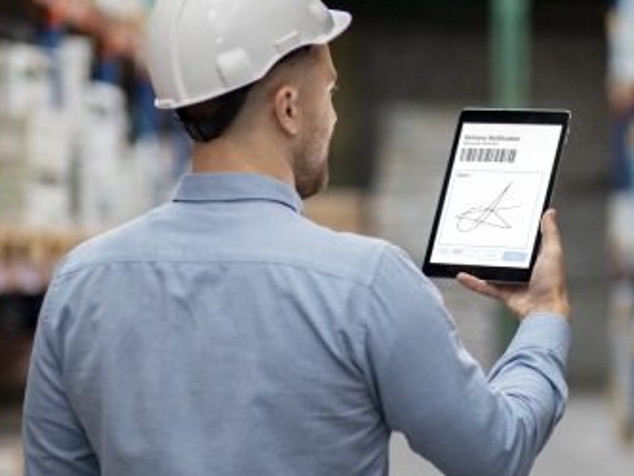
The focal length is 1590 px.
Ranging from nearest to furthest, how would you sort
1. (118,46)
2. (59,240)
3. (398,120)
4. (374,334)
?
(374,334)
(59,240)
(118,46)
(398,120)

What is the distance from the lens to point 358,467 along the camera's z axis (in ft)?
6.56

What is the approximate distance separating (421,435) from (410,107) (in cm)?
1209

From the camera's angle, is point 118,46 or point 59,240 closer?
point 59,240

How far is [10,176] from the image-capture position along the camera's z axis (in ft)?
18.9

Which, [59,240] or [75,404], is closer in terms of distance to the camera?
[75,404]

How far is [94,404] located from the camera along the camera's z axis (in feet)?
6.74

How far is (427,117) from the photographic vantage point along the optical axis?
45.1 ft

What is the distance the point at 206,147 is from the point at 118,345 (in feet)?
0.91

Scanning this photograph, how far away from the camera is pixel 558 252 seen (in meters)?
2.21

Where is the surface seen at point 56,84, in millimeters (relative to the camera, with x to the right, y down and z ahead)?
(-1050, -617, 6425)

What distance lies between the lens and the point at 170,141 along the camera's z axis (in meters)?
9.97

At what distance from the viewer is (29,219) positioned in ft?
19.2

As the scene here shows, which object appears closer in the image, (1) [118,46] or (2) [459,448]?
(2) [459,448]

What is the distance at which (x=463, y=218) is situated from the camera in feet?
7.45

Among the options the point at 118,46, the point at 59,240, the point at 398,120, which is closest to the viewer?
the point at 59,240

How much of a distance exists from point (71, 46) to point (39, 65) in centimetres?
72

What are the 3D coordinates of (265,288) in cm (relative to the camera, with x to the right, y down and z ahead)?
(-6, 6, 195)

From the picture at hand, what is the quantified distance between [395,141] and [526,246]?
37.6ft

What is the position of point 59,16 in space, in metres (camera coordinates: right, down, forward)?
(-1.04, -0.89, 6.43)

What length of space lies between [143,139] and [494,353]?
525 cm

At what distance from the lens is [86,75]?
22.3 ft

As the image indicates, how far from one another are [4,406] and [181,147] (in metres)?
2.99
